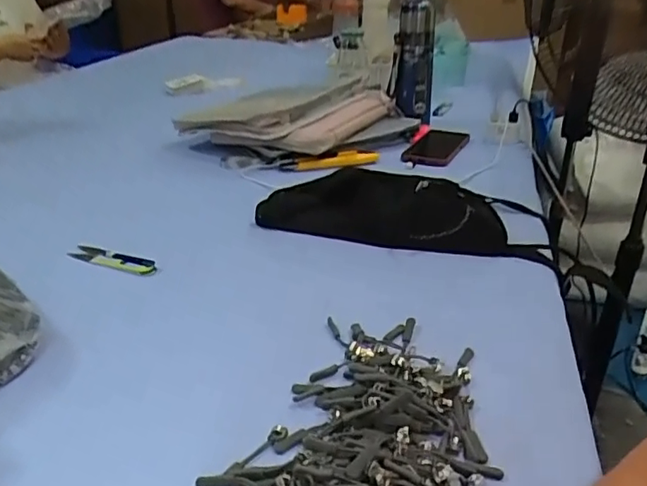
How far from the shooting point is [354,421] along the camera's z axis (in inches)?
15.26

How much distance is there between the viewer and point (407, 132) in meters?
0.97

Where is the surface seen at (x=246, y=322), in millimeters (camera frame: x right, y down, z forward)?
(-92, 95, 661)

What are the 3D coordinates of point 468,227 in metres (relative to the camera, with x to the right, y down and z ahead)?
(0.162, -0.017, 0.618)

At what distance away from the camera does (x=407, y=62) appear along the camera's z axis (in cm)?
92.2

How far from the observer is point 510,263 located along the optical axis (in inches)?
23.39

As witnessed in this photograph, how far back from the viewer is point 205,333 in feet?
2.19

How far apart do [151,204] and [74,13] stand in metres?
0.97

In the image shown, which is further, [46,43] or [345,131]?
[46,43]

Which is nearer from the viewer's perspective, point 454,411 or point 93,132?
point 454,411

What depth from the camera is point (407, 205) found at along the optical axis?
62.5 centimetres

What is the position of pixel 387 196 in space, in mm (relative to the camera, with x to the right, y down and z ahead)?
(73, -54, 636)

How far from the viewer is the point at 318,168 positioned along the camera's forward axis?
84.9 centimetres

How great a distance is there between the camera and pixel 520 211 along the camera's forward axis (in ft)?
2.31

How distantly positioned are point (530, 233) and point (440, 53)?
897 mm

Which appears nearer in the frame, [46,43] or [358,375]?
[358,375]

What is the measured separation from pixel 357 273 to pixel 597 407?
0.93 metres

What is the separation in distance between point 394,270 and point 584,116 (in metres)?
1.12

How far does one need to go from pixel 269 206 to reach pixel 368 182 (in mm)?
120

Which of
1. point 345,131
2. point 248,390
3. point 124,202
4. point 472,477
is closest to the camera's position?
point 472,477

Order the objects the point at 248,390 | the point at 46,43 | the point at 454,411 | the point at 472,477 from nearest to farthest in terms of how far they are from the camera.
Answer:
the point at 472,477 < the point at 454,411 < the point at 248,390 < the point at 46,43

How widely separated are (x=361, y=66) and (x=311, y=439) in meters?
0.87

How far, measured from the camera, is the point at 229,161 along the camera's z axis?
83.4cm
